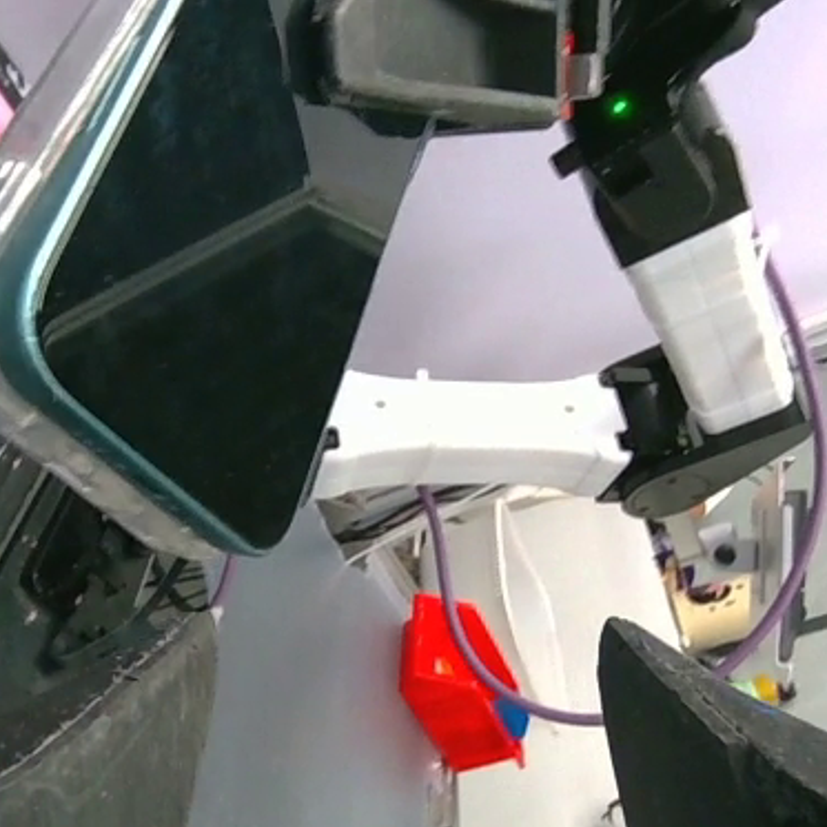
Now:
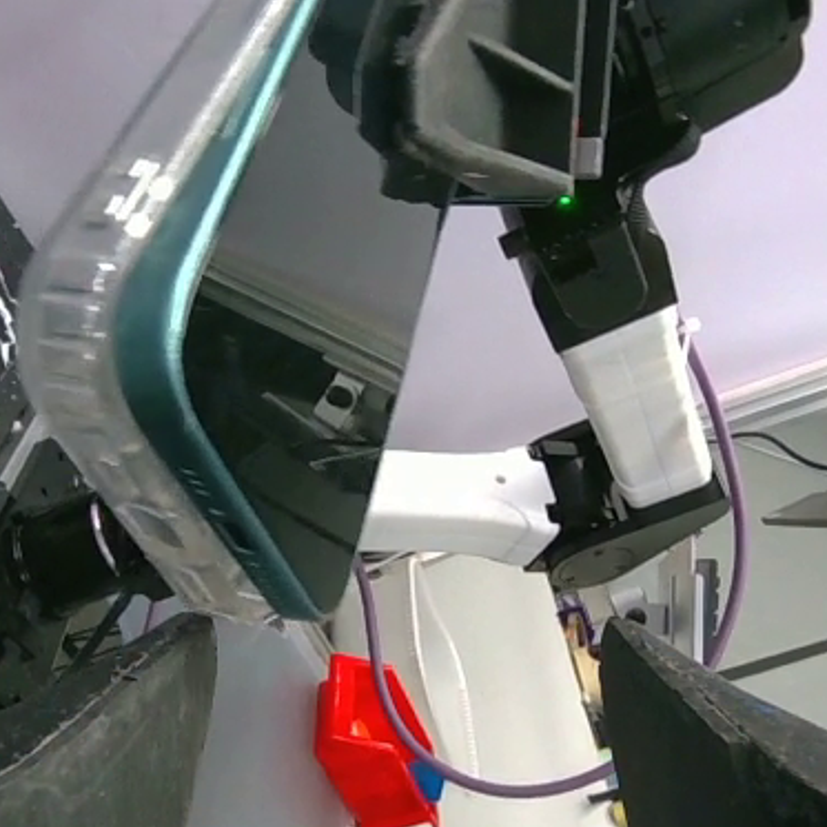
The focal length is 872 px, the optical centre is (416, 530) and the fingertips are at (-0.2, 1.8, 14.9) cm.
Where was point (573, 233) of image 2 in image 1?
[624, 143]
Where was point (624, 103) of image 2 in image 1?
out of view
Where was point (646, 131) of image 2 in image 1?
[695, 23]
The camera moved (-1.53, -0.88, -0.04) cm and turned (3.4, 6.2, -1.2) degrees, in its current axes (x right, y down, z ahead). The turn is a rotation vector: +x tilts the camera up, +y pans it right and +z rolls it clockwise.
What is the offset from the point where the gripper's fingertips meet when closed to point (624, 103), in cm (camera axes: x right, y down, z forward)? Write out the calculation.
Same point in image 1: out of view, so can't triangulate
Estimated depth ≈ 30.5 cm
Right of the camera ≈ 7.4 cm
Down from the camera ≈ -15.1 cm
Offset = (right, down, depth) - fingertips = (7.4, -15.1, 30.5) - (-0.2, 1.8, 14.9) = (7.6, -16.9, 15.6) cm
If I closed now, would that point be between the fingertips? no
